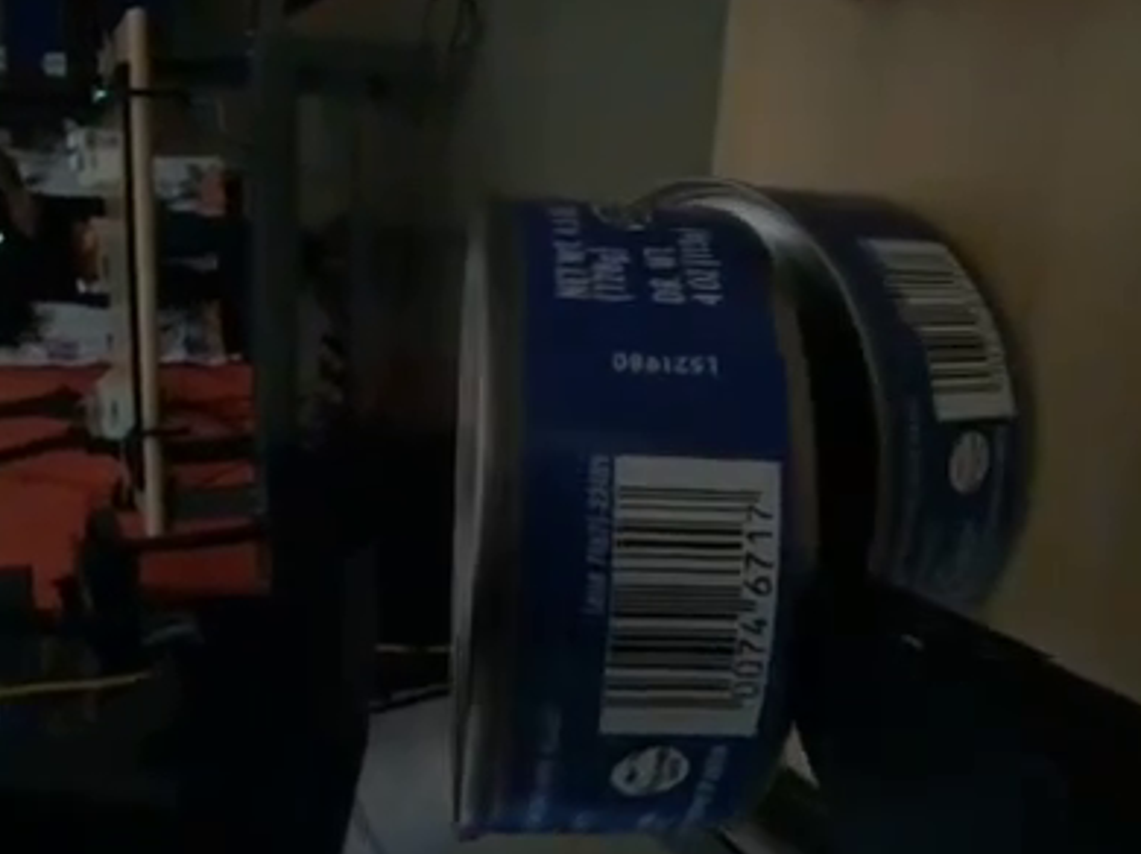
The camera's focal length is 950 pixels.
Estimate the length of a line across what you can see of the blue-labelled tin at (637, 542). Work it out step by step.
Actual span ≈ 6.8 cm
Opposite edges: (637, 214), (637, 829)
Apparent span = 829 - 214 = 615 px
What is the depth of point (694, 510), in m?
0.093
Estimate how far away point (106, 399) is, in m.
2.351
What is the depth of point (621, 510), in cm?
9.2
